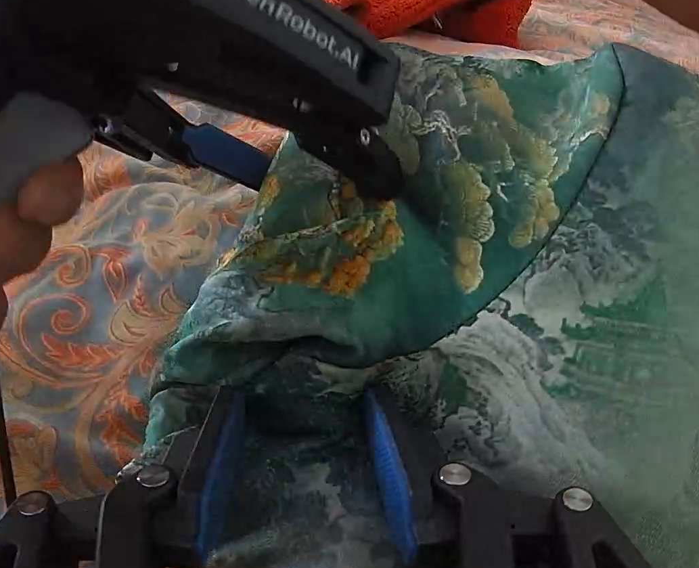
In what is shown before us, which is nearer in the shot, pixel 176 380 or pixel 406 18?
pixel 176 380

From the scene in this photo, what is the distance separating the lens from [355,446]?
10.2cm

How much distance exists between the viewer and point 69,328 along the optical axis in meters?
0.148

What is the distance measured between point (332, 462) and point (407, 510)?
0.037 m

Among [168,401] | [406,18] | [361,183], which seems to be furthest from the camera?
[406,18]

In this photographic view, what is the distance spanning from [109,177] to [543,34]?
0.600m

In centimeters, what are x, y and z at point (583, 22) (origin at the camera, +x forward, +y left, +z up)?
(59.9, -47.9, 50.7)

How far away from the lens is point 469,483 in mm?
69

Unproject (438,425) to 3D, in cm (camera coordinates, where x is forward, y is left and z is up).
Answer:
(10.4, -2.4, -3.7)

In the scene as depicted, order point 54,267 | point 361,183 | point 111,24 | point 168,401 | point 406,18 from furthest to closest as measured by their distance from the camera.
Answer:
point 406,18
point 54,267
point 361,183
point 168,401
point 111,24

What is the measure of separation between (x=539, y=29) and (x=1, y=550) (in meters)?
0.740

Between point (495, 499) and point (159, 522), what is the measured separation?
5.9 centimetres

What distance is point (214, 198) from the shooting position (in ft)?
0.689

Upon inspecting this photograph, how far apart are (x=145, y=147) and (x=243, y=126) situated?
0.483 ft

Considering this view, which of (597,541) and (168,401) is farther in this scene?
(168,401)

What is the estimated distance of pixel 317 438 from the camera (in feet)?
0.339

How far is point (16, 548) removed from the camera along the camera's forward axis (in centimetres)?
4.1

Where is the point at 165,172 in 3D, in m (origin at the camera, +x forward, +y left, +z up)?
(0.234, 0.113, 0.071)

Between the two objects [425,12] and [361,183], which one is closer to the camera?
[361,183]

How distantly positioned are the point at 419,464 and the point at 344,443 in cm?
3.0

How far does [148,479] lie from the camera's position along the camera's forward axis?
64mm

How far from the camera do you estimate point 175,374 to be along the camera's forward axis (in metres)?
0.100

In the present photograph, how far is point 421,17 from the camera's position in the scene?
1.514 feet
